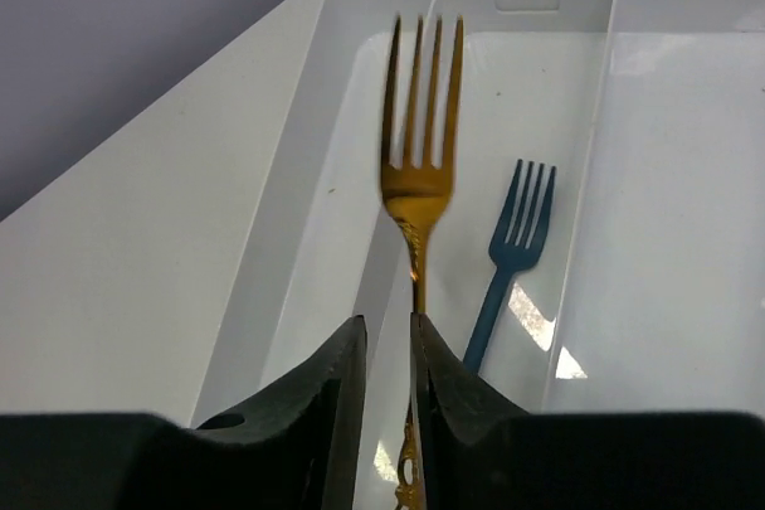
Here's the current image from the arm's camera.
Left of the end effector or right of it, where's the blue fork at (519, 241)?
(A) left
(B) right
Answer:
B
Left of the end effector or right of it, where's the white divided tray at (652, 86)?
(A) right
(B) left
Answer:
A
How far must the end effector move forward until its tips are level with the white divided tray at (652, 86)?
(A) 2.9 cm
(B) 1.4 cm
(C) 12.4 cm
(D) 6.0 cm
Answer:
C
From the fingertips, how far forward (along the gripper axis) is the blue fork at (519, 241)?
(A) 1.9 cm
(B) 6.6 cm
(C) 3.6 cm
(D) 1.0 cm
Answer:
B
